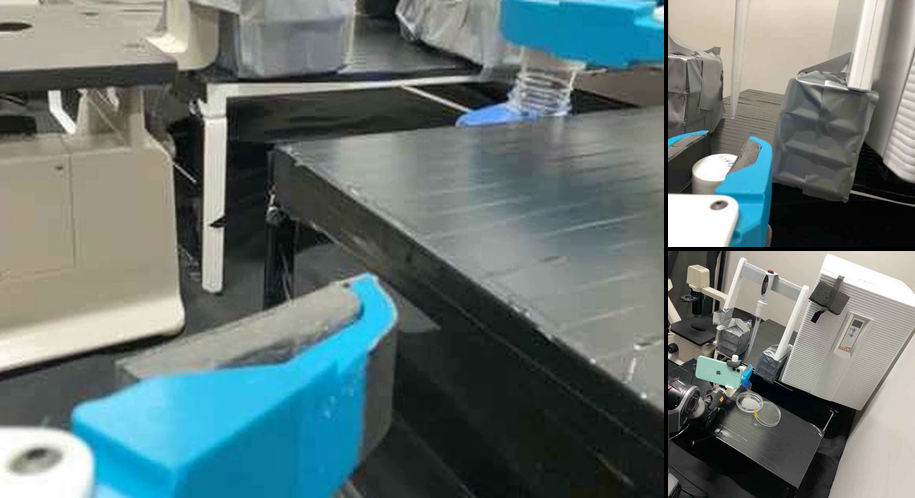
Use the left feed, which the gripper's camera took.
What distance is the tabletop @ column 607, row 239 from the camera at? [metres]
Depth: 0.264 metres.
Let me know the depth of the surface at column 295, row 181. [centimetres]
It's roughly 31.5 centimetres from the lens.
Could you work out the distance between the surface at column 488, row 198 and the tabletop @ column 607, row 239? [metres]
My estimate is 0.049 metres.
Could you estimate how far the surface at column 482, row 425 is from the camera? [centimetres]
The camera is 35.4 centimetres from the surface at column 482, row 425.
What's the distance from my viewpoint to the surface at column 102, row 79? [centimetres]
Its depth is about 33.7 centimetres.
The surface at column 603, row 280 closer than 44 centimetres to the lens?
Yes.
